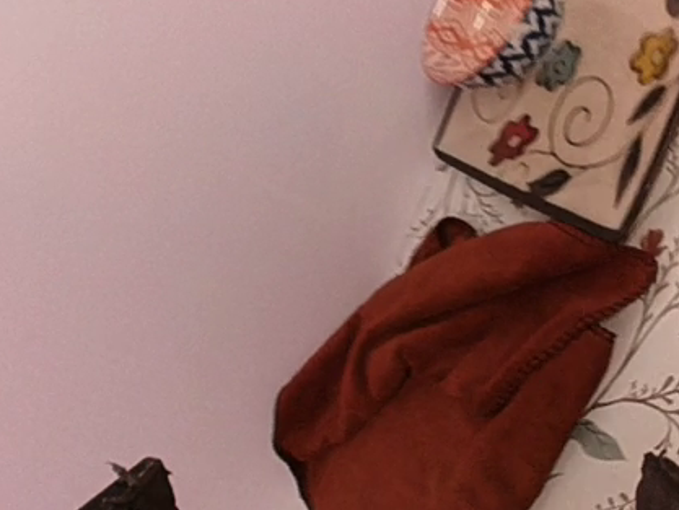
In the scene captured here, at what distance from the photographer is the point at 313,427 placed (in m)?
0.453

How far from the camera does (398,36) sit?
0.398m

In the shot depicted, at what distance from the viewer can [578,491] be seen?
0.761 ft

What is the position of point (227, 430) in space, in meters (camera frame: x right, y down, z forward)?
(-0.098, 0.150, 0.455)

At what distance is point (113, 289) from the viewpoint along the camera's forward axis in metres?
0.394

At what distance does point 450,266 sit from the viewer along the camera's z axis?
0.325 m

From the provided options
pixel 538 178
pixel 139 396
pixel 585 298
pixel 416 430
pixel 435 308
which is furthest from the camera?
pixel 139 396

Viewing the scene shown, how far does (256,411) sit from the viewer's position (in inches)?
18.02

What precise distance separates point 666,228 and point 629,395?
80mm

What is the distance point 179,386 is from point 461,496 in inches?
9.82

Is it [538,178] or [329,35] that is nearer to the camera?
[538,178]

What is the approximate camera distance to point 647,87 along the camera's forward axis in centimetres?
24.6

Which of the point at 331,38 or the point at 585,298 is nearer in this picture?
the point at 585,298

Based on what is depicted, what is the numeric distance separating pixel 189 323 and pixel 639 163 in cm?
33.1

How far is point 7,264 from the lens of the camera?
365mm

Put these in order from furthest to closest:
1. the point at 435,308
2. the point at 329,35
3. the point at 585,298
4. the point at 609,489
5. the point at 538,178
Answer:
1. the point at 329,35
2. the point at 435,308
3. the point at 538,178
4. the point at 585,298
5. the point at 609,489

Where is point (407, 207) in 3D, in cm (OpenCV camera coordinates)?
(5.5, -3.8, 44.2)

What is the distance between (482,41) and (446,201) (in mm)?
121

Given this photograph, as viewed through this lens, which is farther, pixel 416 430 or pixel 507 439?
pixel 416 430

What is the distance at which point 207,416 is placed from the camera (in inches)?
17.54

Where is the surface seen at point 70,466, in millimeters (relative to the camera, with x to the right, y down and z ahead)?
(-235, 183, 422)

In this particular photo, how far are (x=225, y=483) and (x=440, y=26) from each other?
421 mm

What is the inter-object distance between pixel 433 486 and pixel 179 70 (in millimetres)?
318
